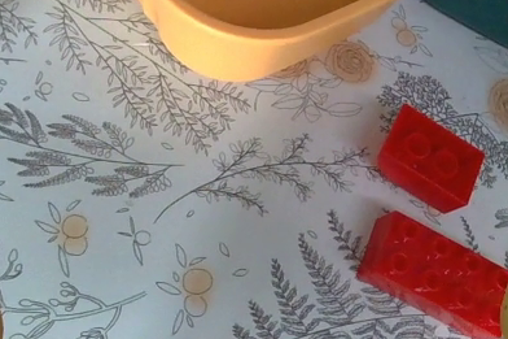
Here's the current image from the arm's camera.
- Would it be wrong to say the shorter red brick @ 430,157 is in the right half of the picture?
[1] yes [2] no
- 2
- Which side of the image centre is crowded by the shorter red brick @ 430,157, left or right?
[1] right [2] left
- 1
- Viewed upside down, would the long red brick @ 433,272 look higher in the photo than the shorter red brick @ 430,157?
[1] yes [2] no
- 1
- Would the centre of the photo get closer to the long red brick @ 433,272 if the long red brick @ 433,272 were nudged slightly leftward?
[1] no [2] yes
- 2
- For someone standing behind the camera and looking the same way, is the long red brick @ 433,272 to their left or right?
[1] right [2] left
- 1
